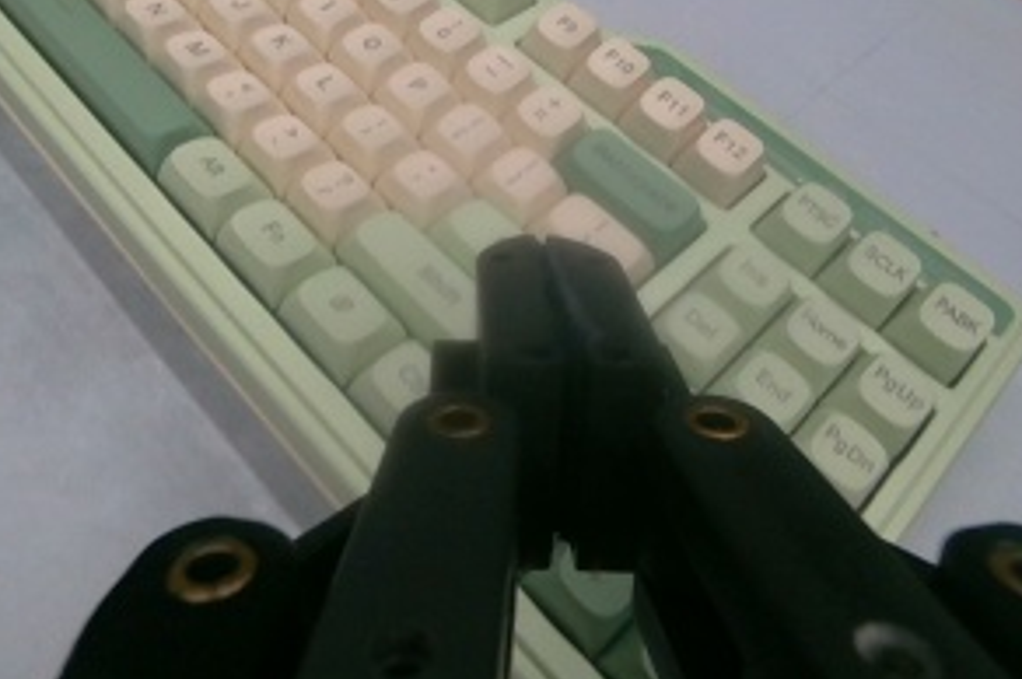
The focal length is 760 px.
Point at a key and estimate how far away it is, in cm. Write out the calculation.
Position in the image: (439, 271)
Edges: (390, 304), (442, 252)
Span in pixels = √((442 − 390)² + (304 − 252)²) = 74 px
Physical span ≈ 1.6 cm
Distance from the camera = focal length × physical span ÷ span in pixels = 760 × 1.6 ÷ 74 = 16.4 cm
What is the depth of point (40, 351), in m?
0.17
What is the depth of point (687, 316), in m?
0.17
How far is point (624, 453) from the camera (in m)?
0.08
